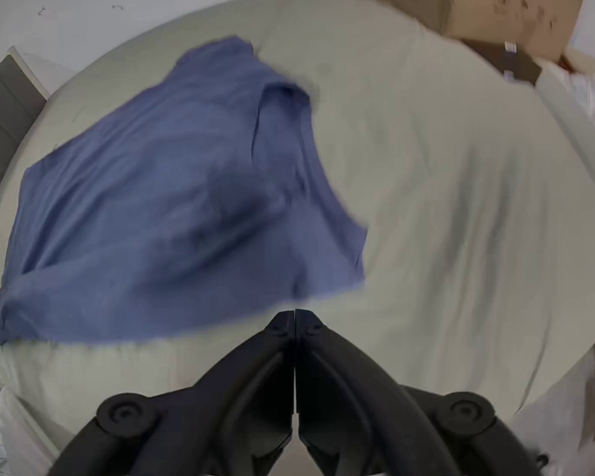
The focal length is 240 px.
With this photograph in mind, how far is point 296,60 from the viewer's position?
318 mm

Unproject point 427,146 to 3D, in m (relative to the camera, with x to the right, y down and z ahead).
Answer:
(0.145, -0.098, 0.233)

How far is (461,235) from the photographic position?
0.631ft

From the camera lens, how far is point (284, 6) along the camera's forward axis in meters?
0.453

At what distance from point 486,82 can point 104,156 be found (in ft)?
2.108

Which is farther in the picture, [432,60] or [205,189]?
[432,60]

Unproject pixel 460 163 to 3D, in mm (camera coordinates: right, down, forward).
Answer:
(180, -77, 220)

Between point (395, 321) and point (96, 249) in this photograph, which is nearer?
point (395, 321)

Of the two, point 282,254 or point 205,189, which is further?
point 205,189

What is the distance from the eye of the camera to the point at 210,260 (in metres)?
0.208

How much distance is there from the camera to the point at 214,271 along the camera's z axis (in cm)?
20.4

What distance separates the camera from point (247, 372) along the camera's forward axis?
0.068m

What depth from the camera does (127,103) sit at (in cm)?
33.8

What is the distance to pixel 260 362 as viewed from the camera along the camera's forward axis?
0.244 feet

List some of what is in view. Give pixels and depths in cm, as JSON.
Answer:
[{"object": "shirt", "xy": [164, 186], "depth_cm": 24.6}]

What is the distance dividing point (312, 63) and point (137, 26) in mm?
893

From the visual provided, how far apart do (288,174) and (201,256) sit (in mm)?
113

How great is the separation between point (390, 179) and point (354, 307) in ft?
0.413
